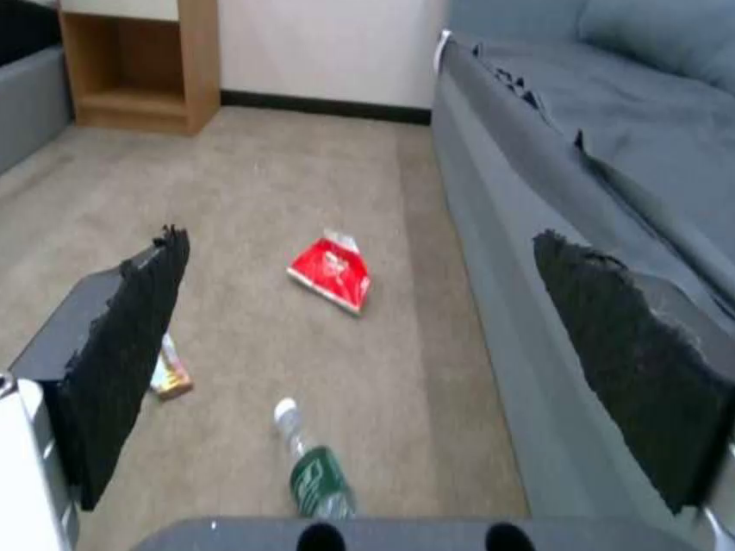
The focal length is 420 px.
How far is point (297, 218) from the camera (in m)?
1.015
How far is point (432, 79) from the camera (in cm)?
153.7
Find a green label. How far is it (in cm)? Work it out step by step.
Location: (318, 478)
Edge pixels: (293, 495), (338, 465)
Size in the image = √((338 - 293)² + (495 - 465)²) = 54 px
Actual size ≈ 5.7 cm
Depth = focal length · actual size / size in the image = 420 · 5.7 / 54 = 44.3 cm
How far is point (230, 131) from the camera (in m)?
1.425
